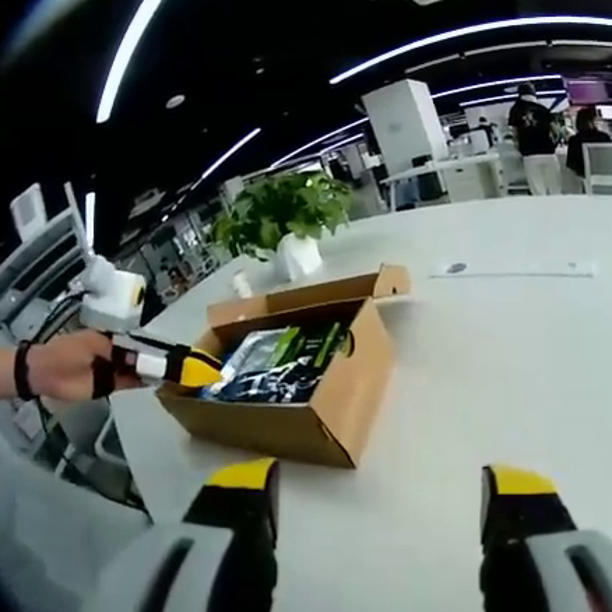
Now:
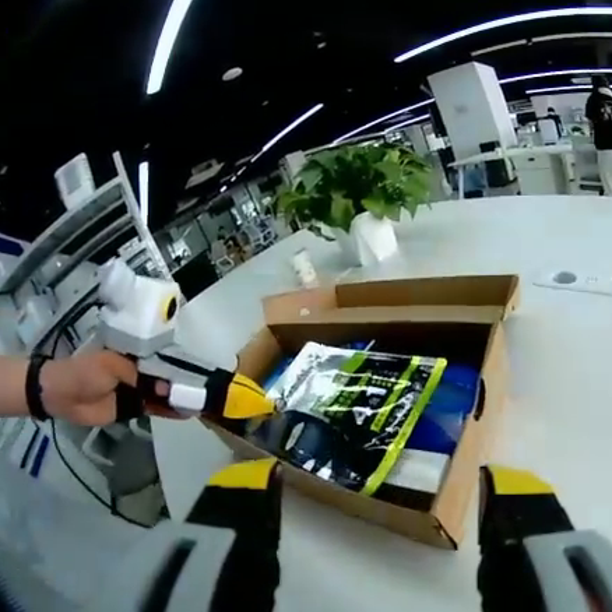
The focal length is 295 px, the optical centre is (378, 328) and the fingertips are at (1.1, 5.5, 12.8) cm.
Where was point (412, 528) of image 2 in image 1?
[313, 443]
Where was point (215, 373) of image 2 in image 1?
[175, 348]
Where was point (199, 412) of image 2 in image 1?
[160, 381]
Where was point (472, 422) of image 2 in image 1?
[343, 357]
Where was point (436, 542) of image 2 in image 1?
[336, 459]
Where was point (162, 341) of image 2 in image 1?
[133, 323]
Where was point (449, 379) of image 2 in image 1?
[338, 342]
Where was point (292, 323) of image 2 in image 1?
[232, 324]
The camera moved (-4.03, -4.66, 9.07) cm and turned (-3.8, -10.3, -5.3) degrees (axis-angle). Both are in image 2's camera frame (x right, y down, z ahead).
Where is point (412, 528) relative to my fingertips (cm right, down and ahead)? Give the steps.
In image 1: (313, 443)
Lens distortion: too large to triangulate
Depth by eye ≈ 15.4 cm
Right of the camera ≈ 2.2 cm
Down from the camera ≈ 12.6 cm
From the fingertips = (right, down, depth) - fingertips = (2.2, 12.6, 15.4) - (1.1, 5.5, 12.8) = (1.1, 7.1, 2.6) cm
Between the fingers? no
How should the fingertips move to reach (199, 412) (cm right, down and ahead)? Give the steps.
In image 1: (160, 381)
Lens distortion: too large to triangulate
Depth by eye ≈ 21.4 cm
Right of the camera ≈ -15.6 cm
Down from the camera ≈ 7.3 cm
From the fingertips = (right, down, depth) - fingertips = (-15.6, 7.3, 21.4) - (1.1, 5.5, 12.8) = (-16.7, 1.8, 8.6) cm
Between the fingers? no
